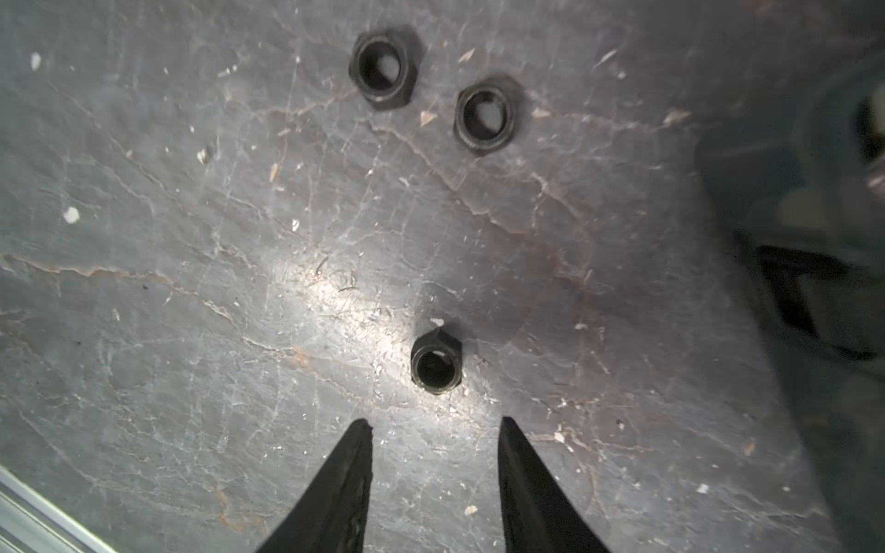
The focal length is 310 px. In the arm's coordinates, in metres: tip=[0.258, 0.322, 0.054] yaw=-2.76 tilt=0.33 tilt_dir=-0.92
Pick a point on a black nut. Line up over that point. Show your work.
Black nut: pixel (438, 373)
Where the gripper would land: (443, 392)
Error right in the picture: about -0.003 m
Error up in the picture: about 0.006 m
Picture right, in the arm's axes = (cos(yaw), sin(yaw)) = (cos(-2.76), sin(-2.76)) = (-0.928, -0.372)
Picture up, in the arm's axes = (-sin(yaw), cos(yaw)) = (0.372, -0.928)
Move = error right * picture right + error up * picture up = -0.003 * (-0.928, -0.372) + 0.006 * (0.372, -0.928) = (0.005, -0.004) m
Goal = tip + move = (0.258, 0.322) + (0.005, -0.004) = (0.263, 0.318) m
Length of the move = sqrt(0.005^2 + (-0.004)^2) = 0.006 m
Lined up before moving (within 0.02 m)? 0.006 < 0.02, so yes
